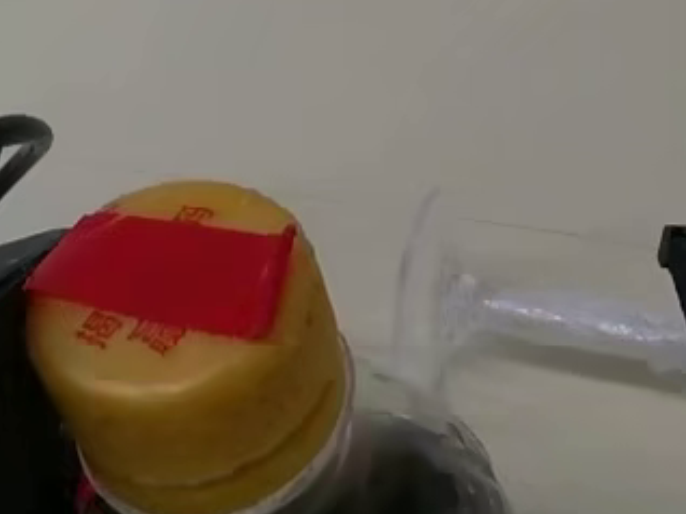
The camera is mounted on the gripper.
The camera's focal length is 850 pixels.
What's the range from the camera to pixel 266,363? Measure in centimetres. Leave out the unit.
7.3

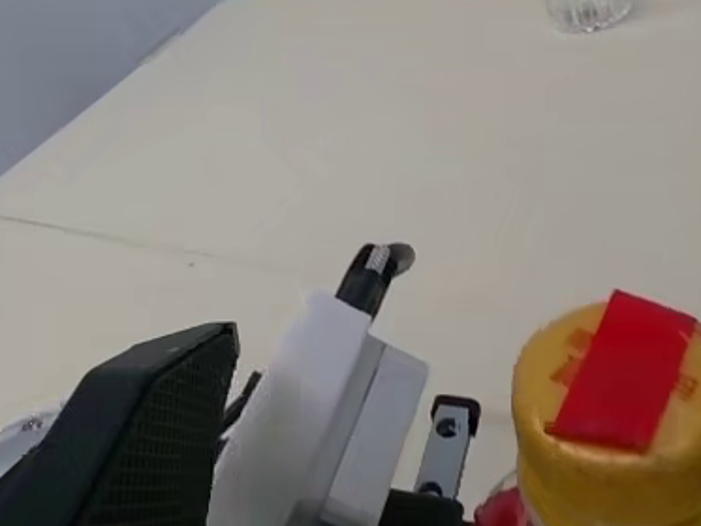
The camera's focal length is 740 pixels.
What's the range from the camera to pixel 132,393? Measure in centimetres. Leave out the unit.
7.4

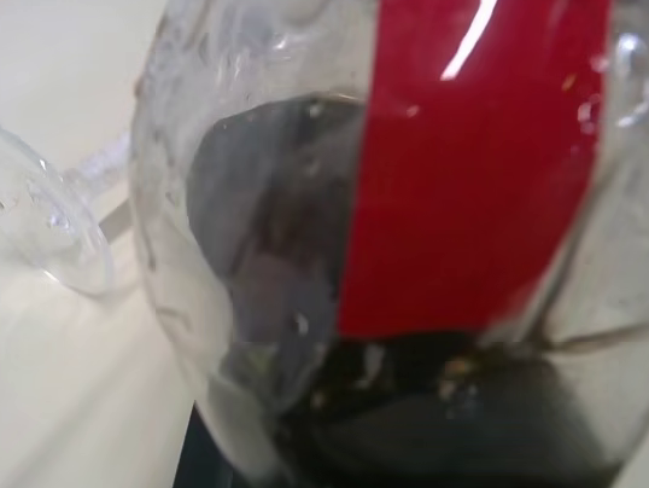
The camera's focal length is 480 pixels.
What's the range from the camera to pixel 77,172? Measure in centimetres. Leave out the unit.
16.9

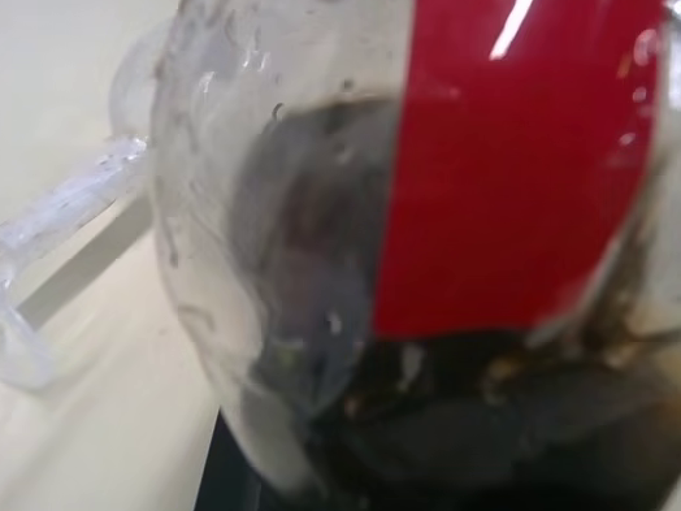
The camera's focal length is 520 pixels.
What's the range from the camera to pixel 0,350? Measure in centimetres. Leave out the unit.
15.9

